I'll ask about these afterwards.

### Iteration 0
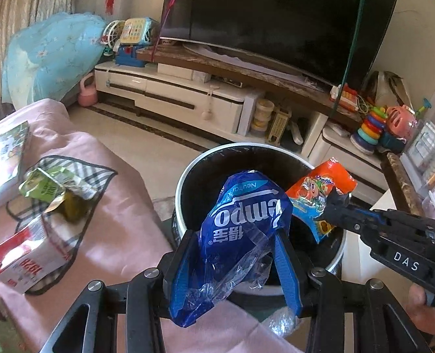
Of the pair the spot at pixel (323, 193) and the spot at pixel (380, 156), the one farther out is the spot at pixel (380, 156).
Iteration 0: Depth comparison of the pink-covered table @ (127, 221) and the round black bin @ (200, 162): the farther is the round black bin.

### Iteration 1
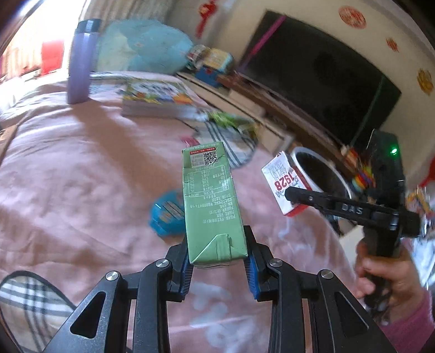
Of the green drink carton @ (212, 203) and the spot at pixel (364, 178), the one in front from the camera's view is the green drink carton @ (212, 203).
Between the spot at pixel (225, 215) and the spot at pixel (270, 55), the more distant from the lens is the spot at pixel (270, 55).
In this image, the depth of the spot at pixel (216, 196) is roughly 10 cm.

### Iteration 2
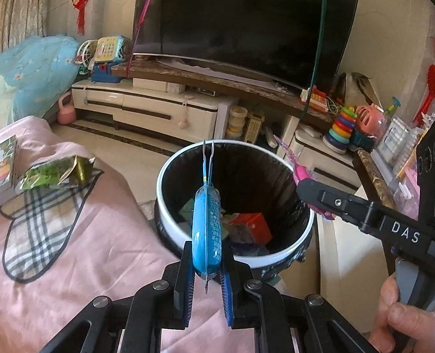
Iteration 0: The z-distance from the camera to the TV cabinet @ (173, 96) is 96 cm.

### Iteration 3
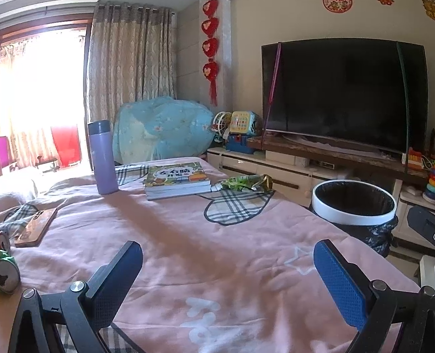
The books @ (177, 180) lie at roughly 48 cm from the camera.
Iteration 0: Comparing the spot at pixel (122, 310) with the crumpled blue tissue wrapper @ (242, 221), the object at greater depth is the crumpled blue tissue wrapper @ (242, 221).
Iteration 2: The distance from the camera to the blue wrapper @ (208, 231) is 10 cm.
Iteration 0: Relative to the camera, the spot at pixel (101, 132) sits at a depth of 100 cm.
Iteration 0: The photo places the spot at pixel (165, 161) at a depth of 92 cm.
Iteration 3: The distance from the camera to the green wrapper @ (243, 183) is 46 cm.
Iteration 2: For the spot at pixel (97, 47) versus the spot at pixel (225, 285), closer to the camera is the spot at pixel (225, 285).
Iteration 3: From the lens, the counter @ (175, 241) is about 30 cm away.
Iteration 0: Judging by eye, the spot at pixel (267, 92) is 95 cm from the camera.
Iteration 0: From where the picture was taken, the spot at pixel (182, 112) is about 100 cm away.
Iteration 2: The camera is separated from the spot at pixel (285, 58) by 83 cm.
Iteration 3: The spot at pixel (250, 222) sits 34 cm from the camera.
